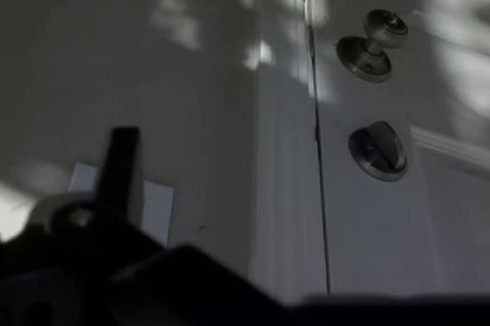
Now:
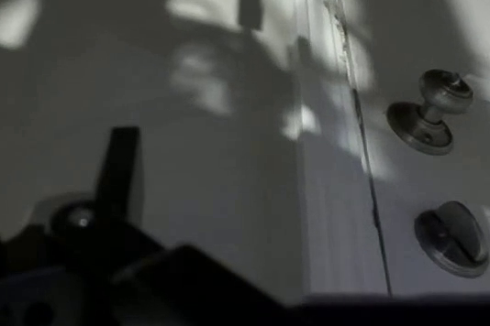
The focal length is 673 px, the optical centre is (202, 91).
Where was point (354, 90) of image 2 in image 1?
[309, 26]
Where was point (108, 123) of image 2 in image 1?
[98, 57]
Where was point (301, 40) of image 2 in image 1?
out of view
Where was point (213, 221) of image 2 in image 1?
[182, 136]
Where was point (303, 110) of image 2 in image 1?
[262, 45]
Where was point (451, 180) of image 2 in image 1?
[386, 104]
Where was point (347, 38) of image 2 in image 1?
out of view
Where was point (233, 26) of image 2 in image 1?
out of view
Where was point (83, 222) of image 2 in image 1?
on the gripper
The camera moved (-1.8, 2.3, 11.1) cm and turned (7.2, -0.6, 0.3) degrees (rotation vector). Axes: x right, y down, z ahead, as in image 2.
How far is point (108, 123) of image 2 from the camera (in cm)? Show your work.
Match in image 1: (98, 57)
Lens distortion: small
Corrected for the turn = (98, 57) rotated by (-7.2, 0.6, -0.3) degrees = (105, 142)
Parallax in y = 142 − 123 = 19 px
Pixels from centre = 142 − 91 = 51 px
Depth = (focal length × move down − pixels from centre × move ahead) / parallax = (673 × 2.3 − 51 × 11.1) / 19 = (1547.9 − 566.1) / 19 = 981.8 / 19 = 51.7 cm
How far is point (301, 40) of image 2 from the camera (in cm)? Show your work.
Match in image 1: out of view, so can't triangulate
Depth by eye ≈ 71.3 cm
